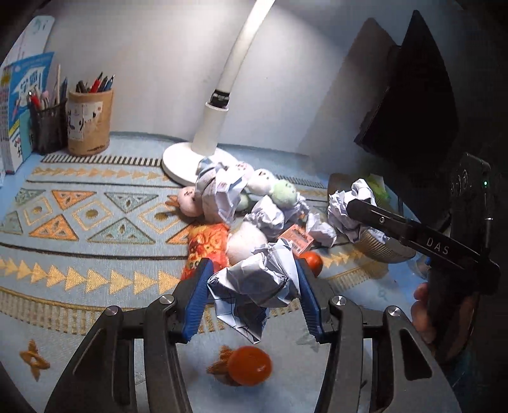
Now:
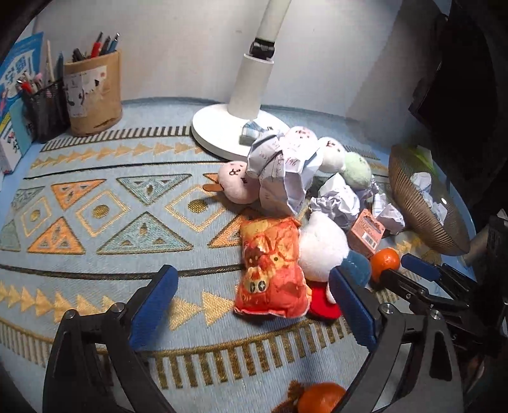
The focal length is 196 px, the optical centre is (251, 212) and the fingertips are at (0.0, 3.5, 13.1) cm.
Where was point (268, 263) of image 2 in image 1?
[202, 249]
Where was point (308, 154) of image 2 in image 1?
[234, 179]
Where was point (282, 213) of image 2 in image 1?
[217, 221]
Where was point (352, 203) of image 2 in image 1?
[273, 216]
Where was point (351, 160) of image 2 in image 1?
[279, 185]
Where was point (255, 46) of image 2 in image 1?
[214, 96]
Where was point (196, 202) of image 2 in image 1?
[160, 214]
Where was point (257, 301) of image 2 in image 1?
[193, 273]
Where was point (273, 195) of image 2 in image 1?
[210, 208]
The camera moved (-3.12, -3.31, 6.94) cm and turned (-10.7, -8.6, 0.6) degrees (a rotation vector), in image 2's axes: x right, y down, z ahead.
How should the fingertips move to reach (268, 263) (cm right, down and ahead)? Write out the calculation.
Match in image 1: (202, 249)
Lens distortion: small
With the camera's turn undone = (202, 249) rotated by (10.7, 8.6, -0.6) degrees = (233, 212)
Shift in y = 212 - 263 = -51 px
Pixels from centre = 212 - 212 = 0 px
Depth = (focal length * move down - pixels from centre * move ahead) / shift = (196 * (-3.31) - 0 * 6.94) / (-51) = (-648.76 - 0) / (-51) = -648.76 / (-51) = 12.7 cm
Right of the camera = (x - centre x) * depth / focal length = (268 - 251) * 12.7 / 196 = 1.1 cm
Down from the camera = (y - centre y) * depth / focal length = (263 - 212) * 12.7 / 196 = 3.3 cm
From the fingertips = (right, down, depth) - fingertips = (1.1, 3.3, 12.7) - (0.0, 3.5, 13.1) = (1.1, -0.2, -0.4) cm
Would closing now pinch that exact spot? yes
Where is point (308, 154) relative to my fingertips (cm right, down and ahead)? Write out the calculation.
Match in image 1: (234, 179)
Lens distortion: too large to triangulate
Depth ≈ 14.0 cm
Right of the camera ≈ 4.3 cm
Down from the camera ≈ -4.4 cm
From the fingertips = (right, down, depth) - fingertips = (4.3, -4.4, 14.0) - (0.0, 3.5, 13.1) = (4.3, -7.9, 0.9) cm
Would closing now pinch that exact spot? no
